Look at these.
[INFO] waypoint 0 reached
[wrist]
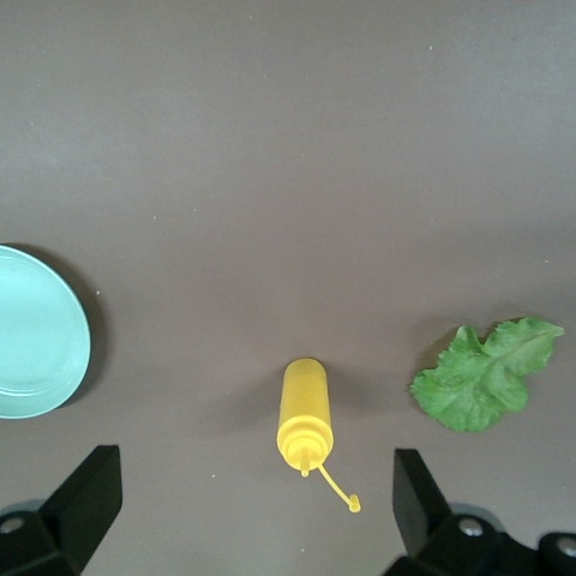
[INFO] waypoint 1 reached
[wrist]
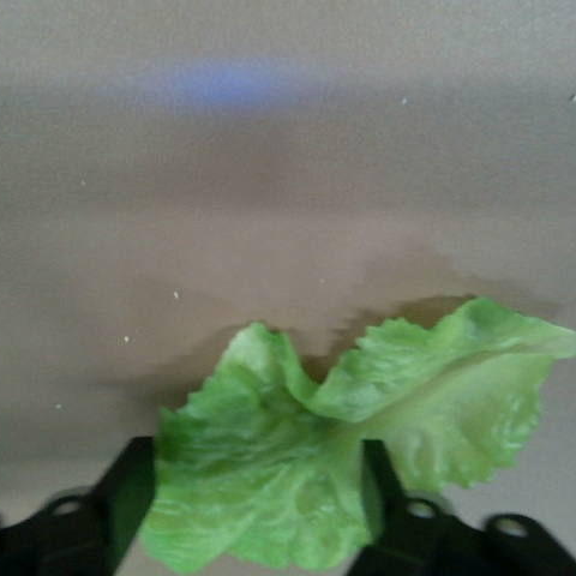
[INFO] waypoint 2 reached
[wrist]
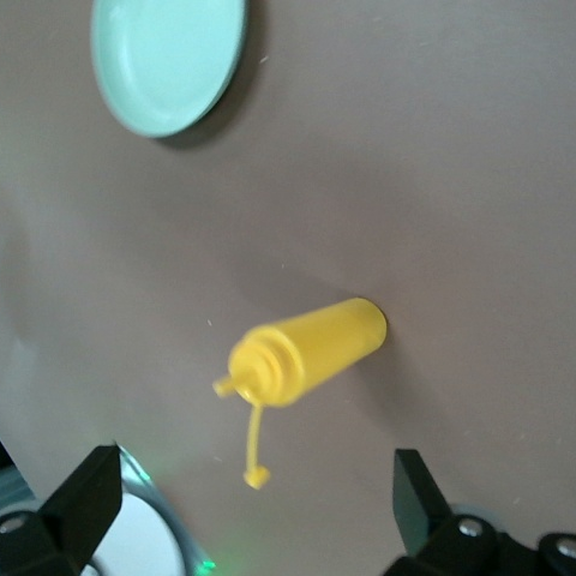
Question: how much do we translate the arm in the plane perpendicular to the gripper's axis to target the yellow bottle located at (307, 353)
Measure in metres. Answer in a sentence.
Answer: 0.021 meters to the right and 0.010 meters up should do it.

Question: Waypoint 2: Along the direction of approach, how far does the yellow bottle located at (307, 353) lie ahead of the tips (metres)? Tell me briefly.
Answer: 0.109 meters.

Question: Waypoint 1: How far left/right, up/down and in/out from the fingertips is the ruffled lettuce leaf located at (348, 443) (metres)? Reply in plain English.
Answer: 0.028 meters to the right, 0.014 meters up and 0.017 meters back in the gripper frame.

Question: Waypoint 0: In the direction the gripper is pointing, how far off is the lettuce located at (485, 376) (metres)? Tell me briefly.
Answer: Close to 0.330 meters.

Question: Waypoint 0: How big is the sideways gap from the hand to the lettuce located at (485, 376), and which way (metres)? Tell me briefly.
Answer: About 0.224 meters to the right.

